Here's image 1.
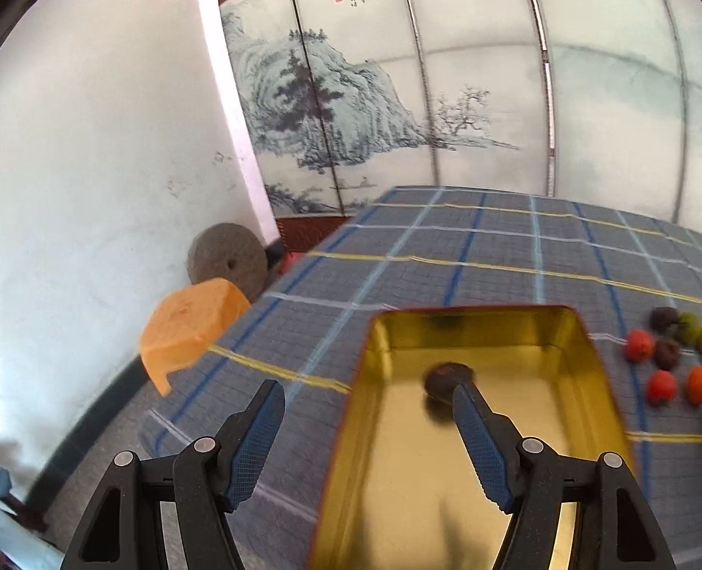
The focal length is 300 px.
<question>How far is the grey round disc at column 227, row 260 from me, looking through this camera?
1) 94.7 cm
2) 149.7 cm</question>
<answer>2) 149.7 cm</answer>
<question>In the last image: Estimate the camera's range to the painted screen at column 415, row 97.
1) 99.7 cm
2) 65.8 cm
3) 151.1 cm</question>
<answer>1) 99.7 cm</answer>
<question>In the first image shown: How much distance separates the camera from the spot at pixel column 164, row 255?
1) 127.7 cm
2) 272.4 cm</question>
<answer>1) 127.7 cm</answer>
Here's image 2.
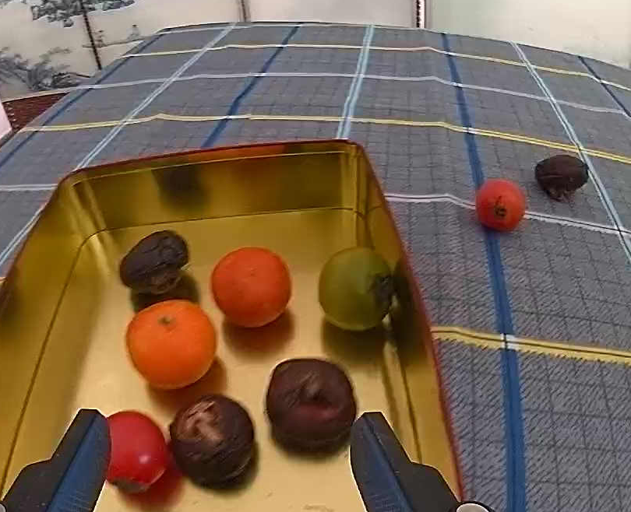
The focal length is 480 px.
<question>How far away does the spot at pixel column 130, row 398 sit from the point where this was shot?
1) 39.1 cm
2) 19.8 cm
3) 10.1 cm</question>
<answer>2) 19.8 cm</answer>
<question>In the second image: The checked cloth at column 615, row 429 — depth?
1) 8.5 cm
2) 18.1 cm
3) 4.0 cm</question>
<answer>2) 18.1 cm</answer>
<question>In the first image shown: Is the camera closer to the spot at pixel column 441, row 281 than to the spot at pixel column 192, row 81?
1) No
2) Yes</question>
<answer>2) Yes</answer>
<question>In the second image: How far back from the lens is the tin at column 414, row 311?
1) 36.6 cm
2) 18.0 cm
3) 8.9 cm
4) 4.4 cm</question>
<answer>2) 18.0 cm</answer>
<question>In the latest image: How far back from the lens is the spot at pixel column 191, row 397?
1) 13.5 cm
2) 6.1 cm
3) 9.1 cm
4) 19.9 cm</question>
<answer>4) 19.9 cm</answer>
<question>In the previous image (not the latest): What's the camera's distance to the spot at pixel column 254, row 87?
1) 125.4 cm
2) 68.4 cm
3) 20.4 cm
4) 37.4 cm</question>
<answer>1) 125.4 cm</answer>
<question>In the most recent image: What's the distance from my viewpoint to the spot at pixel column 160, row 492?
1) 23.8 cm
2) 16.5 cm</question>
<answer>2) 16.5 cm</answer>
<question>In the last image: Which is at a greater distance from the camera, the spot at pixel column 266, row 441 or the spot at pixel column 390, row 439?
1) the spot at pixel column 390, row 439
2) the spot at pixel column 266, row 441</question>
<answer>2) the spot at pixel column 266, row 441</answer>
